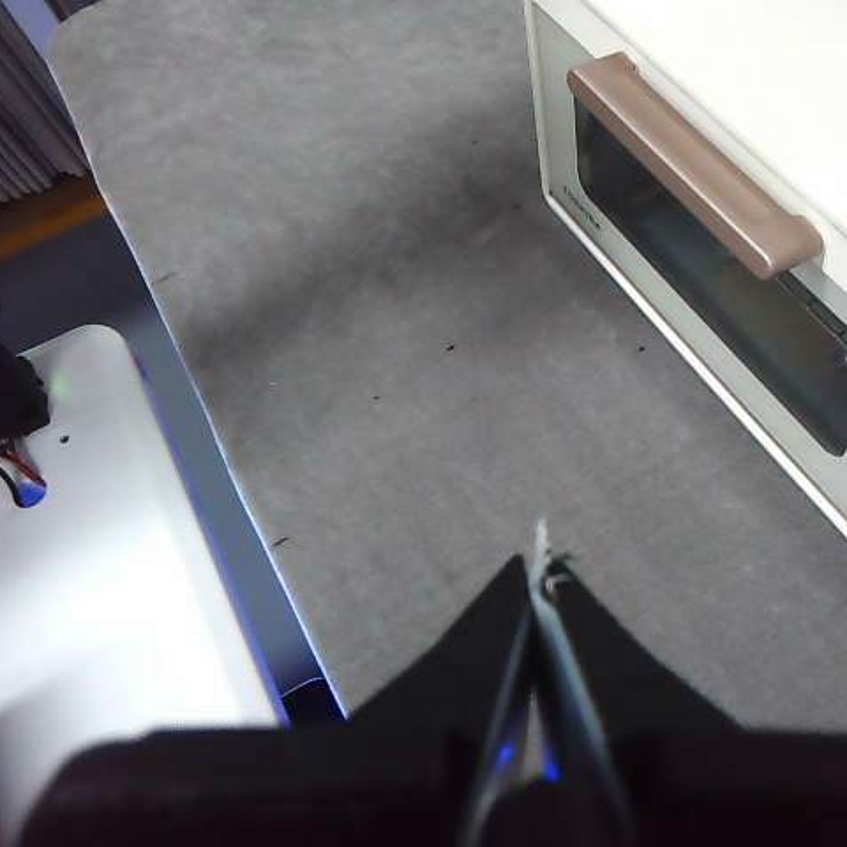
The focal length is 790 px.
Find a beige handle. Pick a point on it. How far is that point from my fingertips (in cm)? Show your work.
Where the fingertips would meet: pixel (537, 574), depth ≈ 13.4 cm
Beige handle: pixel (694, 166), depth ≈ 31.2 cm
Forward = object depth − fingertip depth = 31.2 − 13.4 = 17.8 cm
Right of the fingertips ≈ 6.1 cm
Down from the fingertips ≈ -12.6 cm
Distance = √(forward² + right² + down²) = √(17.8² + 6.1² + (-12.6)²) = 22.6 cm
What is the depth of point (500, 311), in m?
0.521
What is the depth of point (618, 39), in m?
0.350
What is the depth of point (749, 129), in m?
0.307
